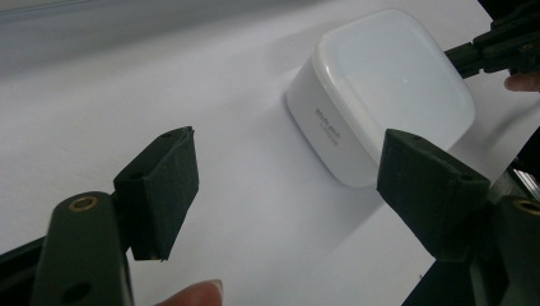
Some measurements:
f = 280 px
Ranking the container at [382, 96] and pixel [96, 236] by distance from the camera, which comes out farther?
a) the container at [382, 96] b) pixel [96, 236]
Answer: a
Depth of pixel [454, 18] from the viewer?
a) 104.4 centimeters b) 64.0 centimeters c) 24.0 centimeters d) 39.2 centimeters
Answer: d
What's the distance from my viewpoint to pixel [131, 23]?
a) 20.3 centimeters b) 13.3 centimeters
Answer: a
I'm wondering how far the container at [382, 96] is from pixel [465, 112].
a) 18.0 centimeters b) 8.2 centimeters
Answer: b
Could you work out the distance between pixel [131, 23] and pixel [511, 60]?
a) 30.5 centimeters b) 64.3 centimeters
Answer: a
